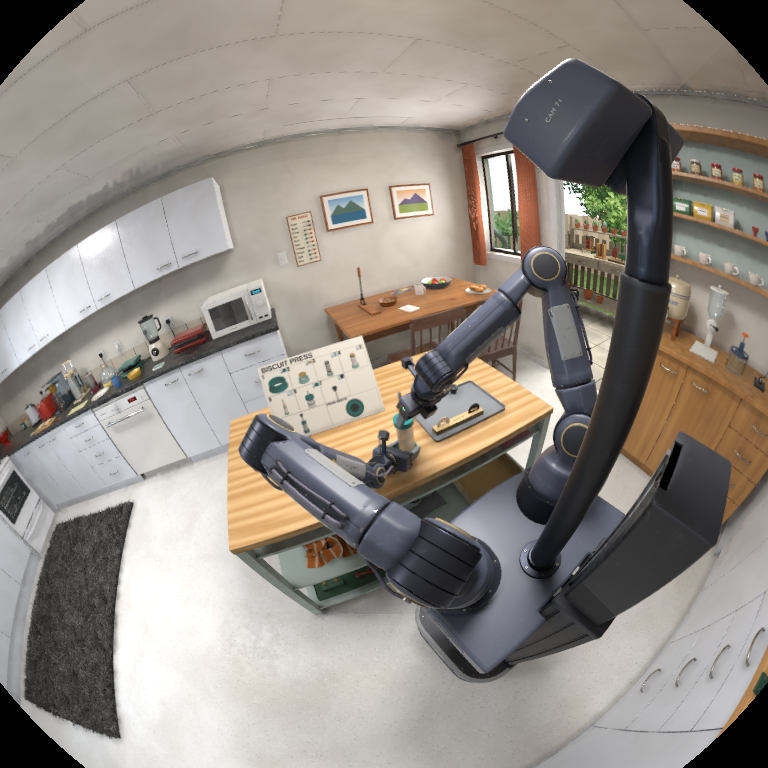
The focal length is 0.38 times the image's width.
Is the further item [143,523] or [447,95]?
[143,523]

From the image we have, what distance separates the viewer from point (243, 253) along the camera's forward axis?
82.37 inches

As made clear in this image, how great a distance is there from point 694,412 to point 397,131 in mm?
3134

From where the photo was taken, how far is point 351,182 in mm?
2144

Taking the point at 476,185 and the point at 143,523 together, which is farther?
the point at 476,185

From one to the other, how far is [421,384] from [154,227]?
2.161m

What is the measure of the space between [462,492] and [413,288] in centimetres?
206.3

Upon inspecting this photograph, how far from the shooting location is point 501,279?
8.879ft

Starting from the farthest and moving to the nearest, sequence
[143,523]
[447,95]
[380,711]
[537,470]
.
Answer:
1. [143,523]
2. [447,95]
3. [380,711]
4. [537,470]

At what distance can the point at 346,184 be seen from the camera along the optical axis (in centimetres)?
213.8

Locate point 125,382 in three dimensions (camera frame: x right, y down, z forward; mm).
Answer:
(-2036, -12, 1676)

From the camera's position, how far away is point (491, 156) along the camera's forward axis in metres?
2.102

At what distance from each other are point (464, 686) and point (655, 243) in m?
1.481

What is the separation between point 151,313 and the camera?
1946 mm

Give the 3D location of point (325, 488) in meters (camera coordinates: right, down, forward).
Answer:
(-0.084, 0.149, 0.396)

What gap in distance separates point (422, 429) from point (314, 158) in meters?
2.374

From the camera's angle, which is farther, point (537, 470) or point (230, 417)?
point (230, 417)

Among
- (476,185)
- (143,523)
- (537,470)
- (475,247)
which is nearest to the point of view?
(537,470)

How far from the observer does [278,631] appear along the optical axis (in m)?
1.011

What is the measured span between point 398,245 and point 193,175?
6.531 feet

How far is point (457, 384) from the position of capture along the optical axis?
1.206 metres

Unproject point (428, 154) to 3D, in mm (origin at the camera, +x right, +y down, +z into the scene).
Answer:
(435, -2241, 2228)

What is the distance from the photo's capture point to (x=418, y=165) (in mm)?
2258
